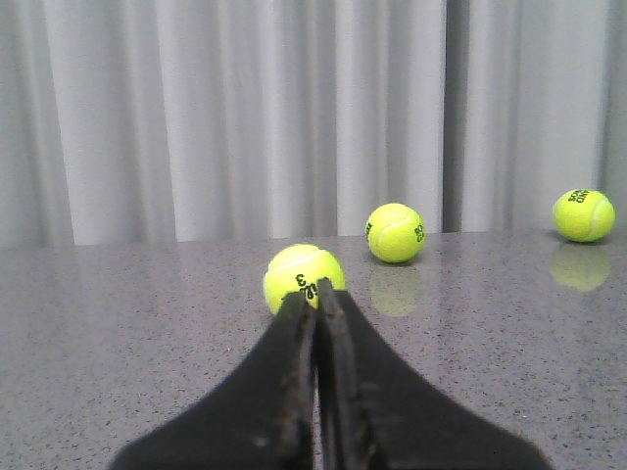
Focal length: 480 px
Which one is farther, camera-wise: the point at (x=522, y=179) or the point at (x=386, y=284)? the point at (x=522, y=179)
Need depth of the point at (x=365, y=78) from the camera. roughly 65.0 centimeters
Estimate the true distance between the point at (x=543, y=317) and the point at (x=386, y=284). roughly 14.7 centimeters
Depth reading at the point at (x=4, y=159)? roughly 68.1 centimeters
distance the point at (x=365, y=78) and the point at (x=202, y=372) roughly 45.1 centimeters
In terms of depth, which comes first from the camera: the point at (x=543, y=317) or the point at (x=280, y=62)? the point at (x=543, y=317)
From where this photo was taken, how far away is the point at (x=202, y=372)? roughly 34.3 centimeters
